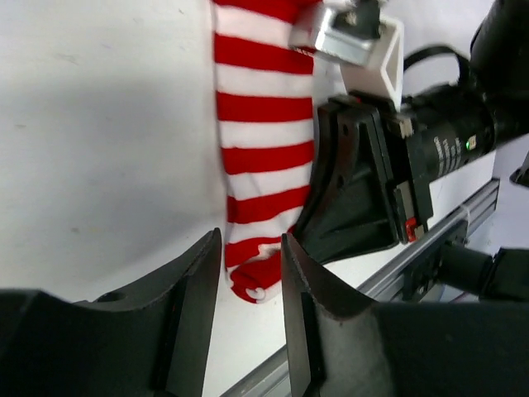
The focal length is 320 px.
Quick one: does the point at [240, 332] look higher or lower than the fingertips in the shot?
Lower.

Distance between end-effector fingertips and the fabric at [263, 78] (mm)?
105 millimetres.

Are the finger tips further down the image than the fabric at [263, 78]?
Yes.

